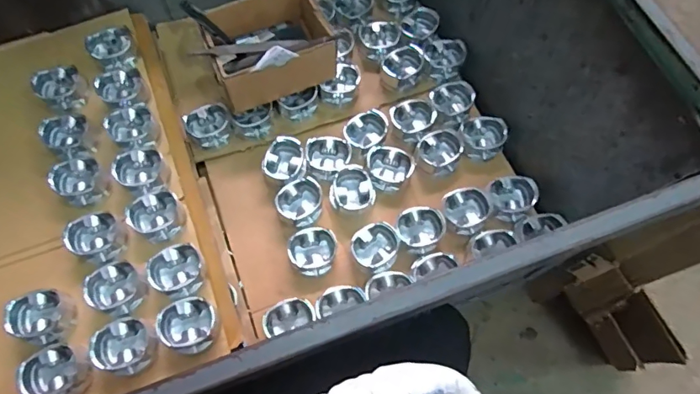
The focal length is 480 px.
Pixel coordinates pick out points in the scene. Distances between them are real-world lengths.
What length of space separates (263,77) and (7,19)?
481mm

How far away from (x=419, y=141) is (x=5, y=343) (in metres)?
0.689

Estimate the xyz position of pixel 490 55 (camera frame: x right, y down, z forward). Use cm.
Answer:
(23.7, -24.0, 83.5)

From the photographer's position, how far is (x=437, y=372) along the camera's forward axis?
0.883ft

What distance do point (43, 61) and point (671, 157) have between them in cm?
97.1

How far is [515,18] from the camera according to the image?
0.730m

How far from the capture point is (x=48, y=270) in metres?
0.693

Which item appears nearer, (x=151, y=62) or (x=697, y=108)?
(x=697, y=108)

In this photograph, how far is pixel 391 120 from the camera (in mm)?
826

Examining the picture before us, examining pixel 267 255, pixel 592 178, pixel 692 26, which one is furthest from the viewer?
pixel 692 26

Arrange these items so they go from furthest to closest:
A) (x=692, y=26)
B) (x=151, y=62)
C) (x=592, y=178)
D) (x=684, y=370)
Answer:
(x=692, y=26), (x=684, y=370), (x=151, y=62), (x=592, y=178)

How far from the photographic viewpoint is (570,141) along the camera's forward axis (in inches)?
27.24

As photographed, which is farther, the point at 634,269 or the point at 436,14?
the point at 436,14

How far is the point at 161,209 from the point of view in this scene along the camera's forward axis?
2.345 feet

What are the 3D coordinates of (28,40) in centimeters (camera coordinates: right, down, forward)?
(-58.8, -28.5, 84.2)

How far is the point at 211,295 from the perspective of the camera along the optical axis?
27.09 inches

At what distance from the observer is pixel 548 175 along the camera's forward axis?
2.485ft

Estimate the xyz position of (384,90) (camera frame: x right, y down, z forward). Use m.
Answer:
(0.064, -0.200, 0.905)

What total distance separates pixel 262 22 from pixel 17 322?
2.004ft

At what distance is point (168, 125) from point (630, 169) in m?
0.685

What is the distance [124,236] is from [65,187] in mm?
132

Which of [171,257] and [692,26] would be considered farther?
[692,26]

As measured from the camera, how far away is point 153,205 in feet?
2.312
